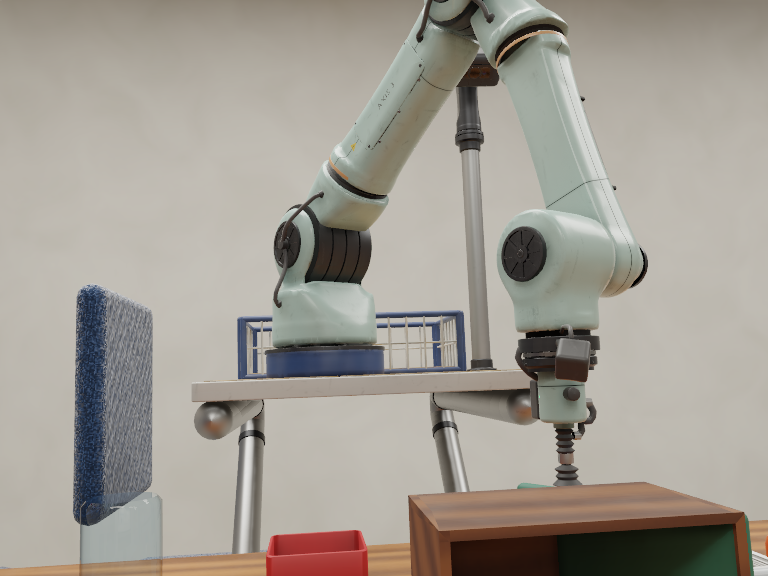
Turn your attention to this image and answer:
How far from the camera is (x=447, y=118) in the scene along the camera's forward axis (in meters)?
3.62

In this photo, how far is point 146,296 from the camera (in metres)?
3.35

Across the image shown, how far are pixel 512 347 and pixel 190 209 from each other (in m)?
1.72

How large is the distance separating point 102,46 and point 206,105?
58.5 centimetres

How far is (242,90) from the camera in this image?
3.53m

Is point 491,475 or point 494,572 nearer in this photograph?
point 494,572

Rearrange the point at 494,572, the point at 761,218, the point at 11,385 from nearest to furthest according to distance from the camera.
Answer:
the point at 494,572, the point at 11,385, the point at 761,218

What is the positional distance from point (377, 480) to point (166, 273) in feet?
4.62

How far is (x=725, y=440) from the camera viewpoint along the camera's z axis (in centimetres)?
355.0

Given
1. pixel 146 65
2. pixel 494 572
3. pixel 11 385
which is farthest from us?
pixel 146 65

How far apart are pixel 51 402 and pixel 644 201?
3075 mm

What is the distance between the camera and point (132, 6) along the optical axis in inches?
138.72

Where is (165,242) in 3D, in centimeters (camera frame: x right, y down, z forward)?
(-105.0, -21.9, 338.9)

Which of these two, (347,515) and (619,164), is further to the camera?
(619,164)

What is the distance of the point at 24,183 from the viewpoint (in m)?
3.36

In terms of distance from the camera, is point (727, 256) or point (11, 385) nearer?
point (11, 385)

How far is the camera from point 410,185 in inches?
139.85

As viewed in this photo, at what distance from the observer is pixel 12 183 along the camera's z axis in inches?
131.93

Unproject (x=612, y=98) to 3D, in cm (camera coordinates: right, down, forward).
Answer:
(120.8, -100.1, 372.8)

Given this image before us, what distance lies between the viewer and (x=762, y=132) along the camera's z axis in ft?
12.44

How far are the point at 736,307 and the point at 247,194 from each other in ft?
8.40

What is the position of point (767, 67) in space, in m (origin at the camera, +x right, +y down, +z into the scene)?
(2.091, -1.202, 3.847)

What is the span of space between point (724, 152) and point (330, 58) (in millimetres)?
2138
